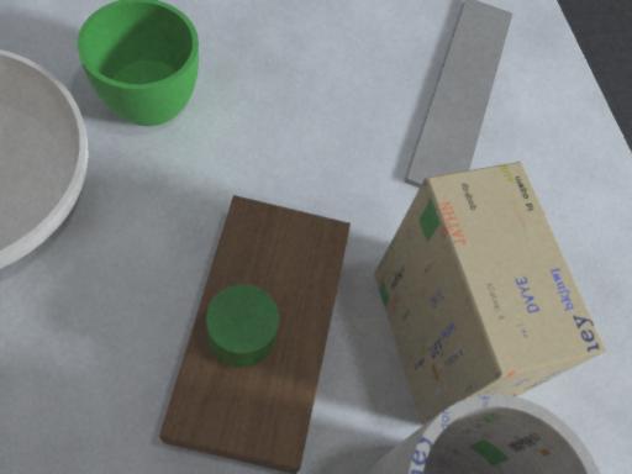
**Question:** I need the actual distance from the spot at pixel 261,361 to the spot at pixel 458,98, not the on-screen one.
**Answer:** ~18.2 centimetres

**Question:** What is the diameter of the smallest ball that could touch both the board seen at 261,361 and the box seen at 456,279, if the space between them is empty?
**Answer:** ~1.7 centimetres

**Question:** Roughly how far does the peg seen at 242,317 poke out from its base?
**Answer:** ~2.1 centimetres

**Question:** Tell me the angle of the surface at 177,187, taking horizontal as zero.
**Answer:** ~0°

